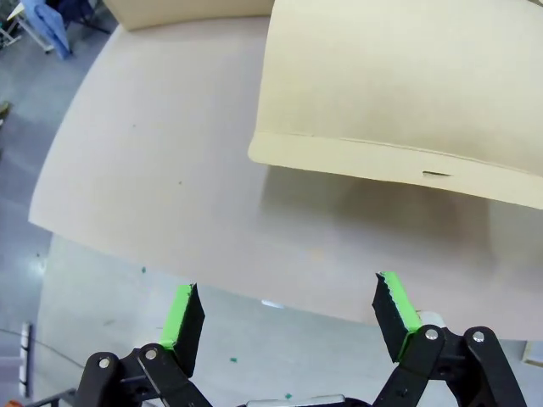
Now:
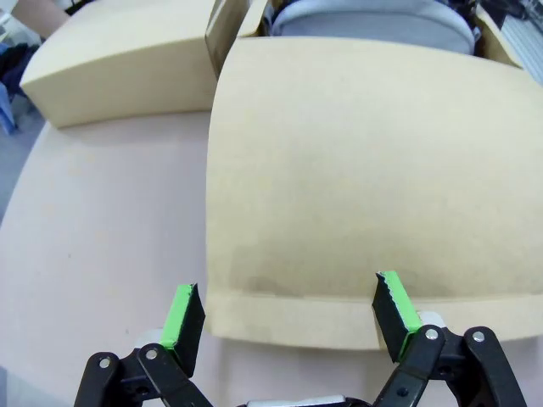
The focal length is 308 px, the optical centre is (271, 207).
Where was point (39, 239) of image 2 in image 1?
[106, 118]
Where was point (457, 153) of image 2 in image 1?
[474, 50]
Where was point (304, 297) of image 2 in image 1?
[339, 138]
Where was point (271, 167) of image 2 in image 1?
[322, 41]
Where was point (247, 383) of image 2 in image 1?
[281, 233]
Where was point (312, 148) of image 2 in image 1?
[355, 31]
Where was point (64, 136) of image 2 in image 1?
[136, 37]
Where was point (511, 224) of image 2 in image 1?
[517, 110]
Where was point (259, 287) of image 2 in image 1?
[303, 129]
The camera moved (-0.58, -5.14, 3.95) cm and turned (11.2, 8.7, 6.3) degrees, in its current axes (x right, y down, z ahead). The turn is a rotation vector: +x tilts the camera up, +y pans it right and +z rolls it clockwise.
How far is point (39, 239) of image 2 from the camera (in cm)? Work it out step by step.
Match in image 1: (106, 118)
Lens distortion: too large to triangulate
Depth ≈ 24.9 cm
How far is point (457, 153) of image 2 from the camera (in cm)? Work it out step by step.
Match in image 1: (474, 50)
Lens distortion: too large to triangulate
Depth ≈ 14.4 cm
